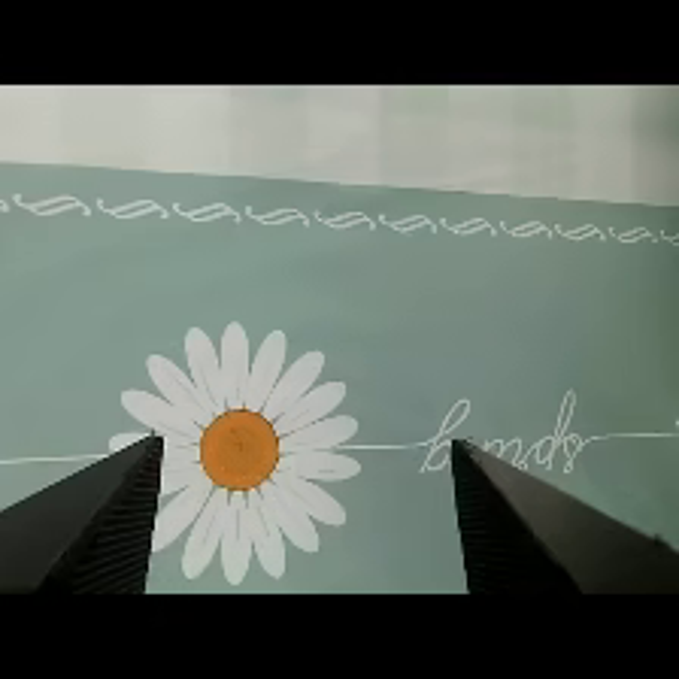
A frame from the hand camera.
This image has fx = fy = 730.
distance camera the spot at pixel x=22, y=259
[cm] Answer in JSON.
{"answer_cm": 32.1}

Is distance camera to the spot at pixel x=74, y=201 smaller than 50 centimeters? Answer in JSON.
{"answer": true}

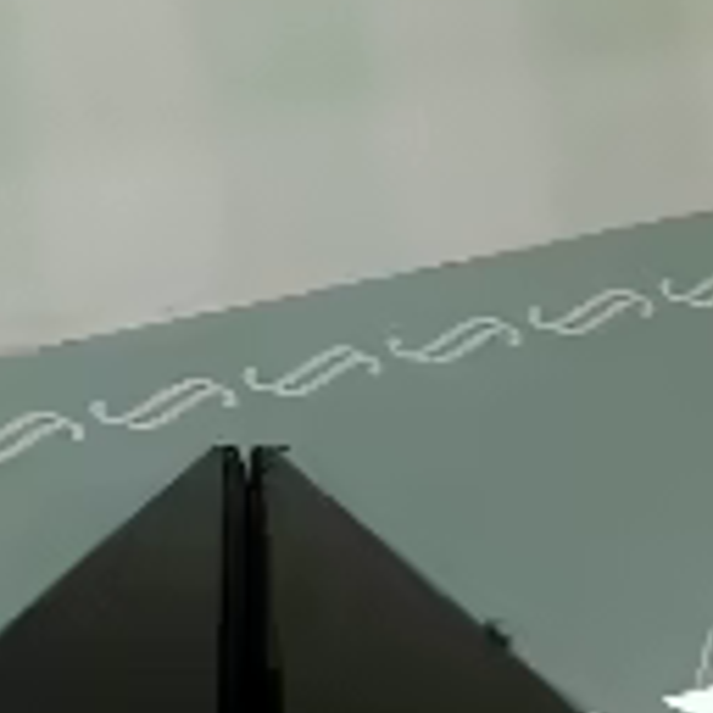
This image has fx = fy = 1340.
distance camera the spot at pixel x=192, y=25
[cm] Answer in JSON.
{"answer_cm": 28.5}

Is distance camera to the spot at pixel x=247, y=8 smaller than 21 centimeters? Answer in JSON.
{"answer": false}

